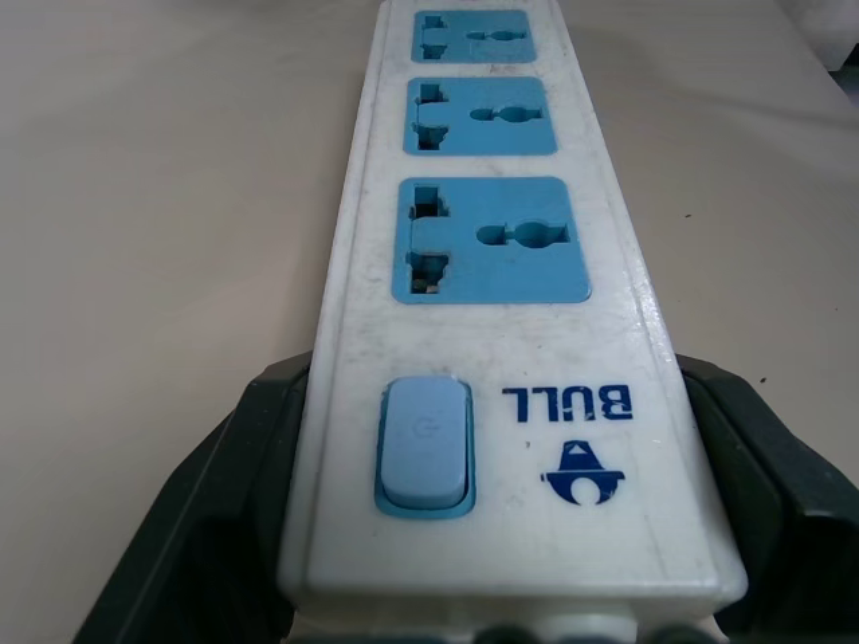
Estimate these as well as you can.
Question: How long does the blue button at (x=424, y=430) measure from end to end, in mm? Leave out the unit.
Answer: 17

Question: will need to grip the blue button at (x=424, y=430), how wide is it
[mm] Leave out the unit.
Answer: 11

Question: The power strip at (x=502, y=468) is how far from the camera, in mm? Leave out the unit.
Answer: 67

